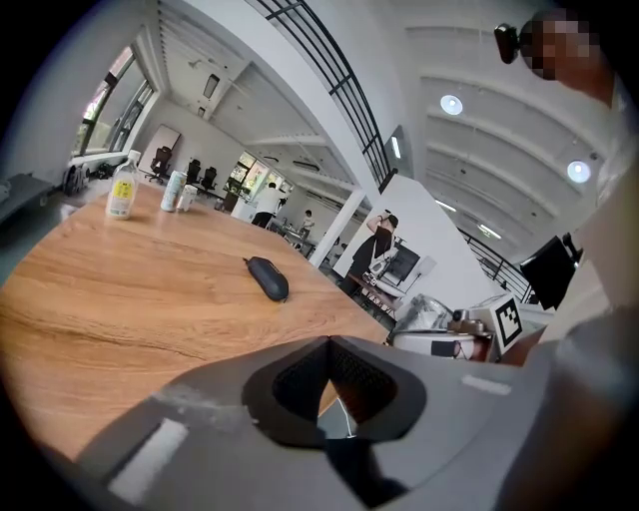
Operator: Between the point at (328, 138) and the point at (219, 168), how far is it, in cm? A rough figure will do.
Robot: 441 centimetres
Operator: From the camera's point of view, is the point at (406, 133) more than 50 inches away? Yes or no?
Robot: yes
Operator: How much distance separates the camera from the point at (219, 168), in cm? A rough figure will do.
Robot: 418 centimetres
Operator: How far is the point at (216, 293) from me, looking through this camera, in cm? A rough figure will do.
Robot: 26 centimetres
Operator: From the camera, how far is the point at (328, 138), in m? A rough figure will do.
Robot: 2.17 metres
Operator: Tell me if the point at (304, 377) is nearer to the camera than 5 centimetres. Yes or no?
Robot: no
